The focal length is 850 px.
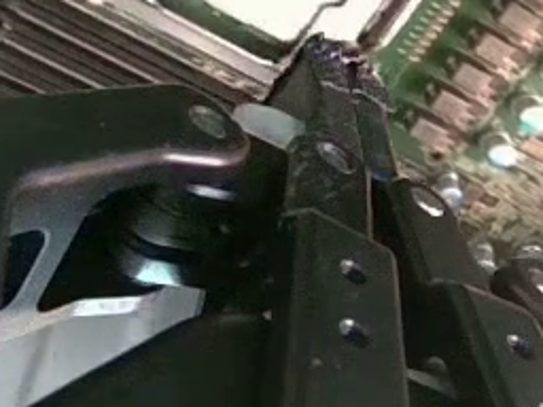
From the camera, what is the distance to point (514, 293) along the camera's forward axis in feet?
0.369

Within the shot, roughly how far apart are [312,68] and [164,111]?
0.157 ft

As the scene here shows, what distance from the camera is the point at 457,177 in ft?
0.854

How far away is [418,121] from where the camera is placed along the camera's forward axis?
24.2cm

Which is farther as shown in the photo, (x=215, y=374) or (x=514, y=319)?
(x=514, y=319)

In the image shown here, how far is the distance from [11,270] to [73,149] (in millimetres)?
15

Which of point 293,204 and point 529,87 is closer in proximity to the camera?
point 293,204

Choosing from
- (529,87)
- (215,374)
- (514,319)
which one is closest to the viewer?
(215,374)

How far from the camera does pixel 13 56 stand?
0.233 metres

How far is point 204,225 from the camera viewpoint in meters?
0.110

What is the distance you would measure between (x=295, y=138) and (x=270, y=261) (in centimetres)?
3.1

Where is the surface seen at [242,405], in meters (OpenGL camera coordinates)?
(-0.003, -0.018, -0.077)

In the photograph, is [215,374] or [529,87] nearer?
[215,374]

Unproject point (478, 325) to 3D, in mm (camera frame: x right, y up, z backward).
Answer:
(23, -13, -94)

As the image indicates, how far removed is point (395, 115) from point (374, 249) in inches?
6.13

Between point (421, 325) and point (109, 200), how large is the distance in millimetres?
42

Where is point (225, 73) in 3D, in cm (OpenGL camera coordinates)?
(-1.3, 3.8, -24.1)

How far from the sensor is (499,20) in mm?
224

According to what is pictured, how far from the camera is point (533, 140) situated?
253 mm

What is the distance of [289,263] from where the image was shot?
0.090 metres

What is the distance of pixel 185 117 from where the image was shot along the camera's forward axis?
108 mm

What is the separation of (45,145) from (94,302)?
0.023 m

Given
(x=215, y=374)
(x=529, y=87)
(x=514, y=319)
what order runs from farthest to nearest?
(x=529, y=87) > (x=514, y=319) > (x=215, y=374)
